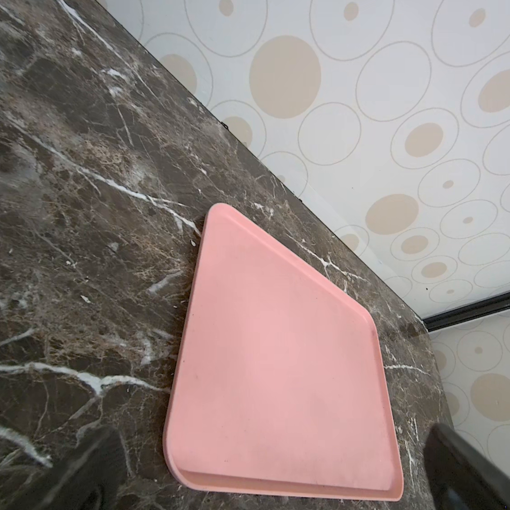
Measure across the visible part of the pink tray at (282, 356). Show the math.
Actual size ≈ 27.1 cm
Edge pixels: (281, 495), (296, 255)
Size in pixels = sqrt((296 - 281)^2 + (495 - 255)^2) = 240 px
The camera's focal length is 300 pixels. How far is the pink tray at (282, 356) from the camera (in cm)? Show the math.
Distance from the camera = focal length * actual size / size in pixels = 300 * 27.1 / 240 = 33.9 cm
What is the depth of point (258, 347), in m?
0.328
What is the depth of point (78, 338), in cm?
20.8
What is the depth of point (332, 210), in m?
0.626
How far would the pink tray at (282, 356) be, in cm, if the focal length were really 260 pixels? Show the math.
Distance from the camera = focal length * actual size / size in pixels = 260 * 27.1 / 240 = 29.4 cm
